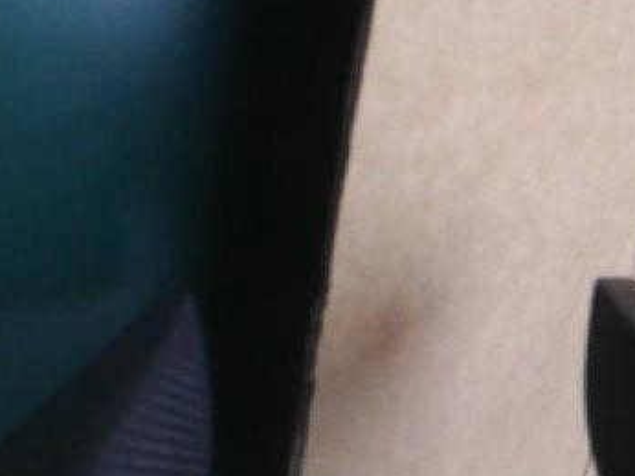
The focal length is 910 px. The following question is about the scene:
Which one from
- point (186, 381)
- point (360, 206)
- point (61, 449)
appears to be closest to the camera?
point (61, 449)

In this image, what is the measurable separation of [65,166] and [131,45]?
2.0cm

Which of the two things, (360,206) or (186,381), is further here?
(360,206)

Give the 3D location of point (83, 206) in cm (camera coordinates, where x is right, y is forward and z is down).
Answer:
(-3.5, 14.1, -0.5)

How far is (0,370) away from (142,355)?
0.052 metres

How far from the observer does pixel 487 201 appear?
147 mm

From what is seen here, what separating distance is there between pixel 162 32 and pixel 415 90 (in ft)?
0.128

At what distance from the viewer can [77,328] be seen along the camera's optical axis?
148 millimetres

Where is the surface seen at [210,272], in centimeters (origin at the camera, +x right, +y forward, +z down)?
(-1.7, 15.2, 0.5)

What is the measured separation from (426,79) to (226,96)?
3.3cm

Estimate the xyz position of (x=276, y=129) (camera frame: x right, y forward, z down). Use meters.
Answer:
(-0.007, 0.147, -0.018)

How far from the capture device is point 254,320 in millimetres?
159

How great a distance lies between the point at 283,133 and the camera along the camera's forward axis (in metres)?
0.148

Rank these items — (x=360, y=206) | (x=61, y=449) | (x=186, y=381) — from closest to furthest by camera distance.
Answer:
(x=61, y=449)
(x=186, y=381)
(x=360, y=206)

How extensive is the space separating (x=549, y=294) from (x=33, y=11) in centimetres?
10.1

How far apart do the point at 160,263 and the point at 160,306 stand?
0.113 ft

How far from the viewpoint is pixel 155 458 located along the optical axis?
0.101m

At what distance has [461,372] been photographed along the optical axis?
160 millimetres

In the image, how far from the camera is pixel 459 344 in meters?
0.156

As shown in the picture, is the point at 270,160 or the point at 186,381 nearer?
the point at 186,381

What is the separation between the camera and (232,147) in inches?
5.73

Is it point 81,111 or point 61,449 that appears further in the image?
point 81,111

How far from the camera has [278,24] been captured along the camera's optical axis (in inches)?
5.53
